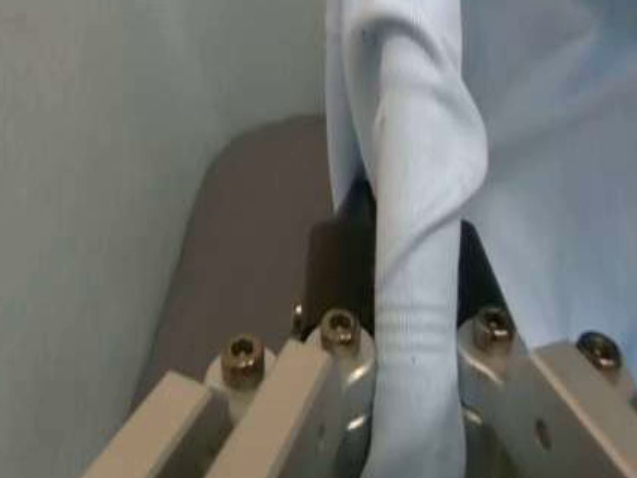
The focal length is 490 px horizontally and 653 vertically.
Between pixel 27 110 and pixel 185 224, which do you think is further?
pixel 185 224

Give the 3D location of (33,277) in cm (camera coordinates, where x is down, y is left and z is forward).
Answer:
(2.6, 25.8, 44.5)

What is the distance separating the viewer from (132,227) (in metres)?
0.579

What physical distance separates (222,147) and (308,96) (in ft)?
0.485

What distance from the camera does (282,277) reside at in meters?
0.589

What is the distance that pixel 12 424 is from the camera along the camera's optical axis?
42.4 centimetres

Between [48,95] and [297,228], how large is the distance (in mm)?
296

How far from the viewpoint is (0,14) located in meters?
0.414

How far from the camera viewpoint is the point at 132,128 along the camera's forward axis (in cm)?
57.8

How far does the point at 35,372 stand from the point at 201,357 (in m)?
0.167

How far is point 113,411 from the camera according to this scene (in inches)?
21.40

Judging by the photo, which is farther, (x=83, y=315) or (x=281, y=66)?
(x=281, y=66)

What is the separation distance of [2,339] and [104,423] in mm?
146

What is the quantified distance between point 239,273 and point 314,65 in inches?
9.86

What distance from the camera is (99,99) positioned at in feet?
1.726

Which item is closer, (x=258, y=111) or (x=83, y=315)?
(x=83, y=315)

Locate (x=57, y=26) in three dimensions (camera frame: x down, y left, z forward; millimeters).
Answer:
(-155, 253, 470)

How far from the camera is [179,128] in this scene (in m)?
0.673

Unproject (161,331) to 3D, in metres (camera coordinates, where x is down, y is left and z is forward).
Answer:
(0.085, 0.192, 0.601)

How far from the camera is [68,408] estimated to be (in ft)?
1.581

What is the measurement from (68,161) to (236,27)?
27.4 centimetres
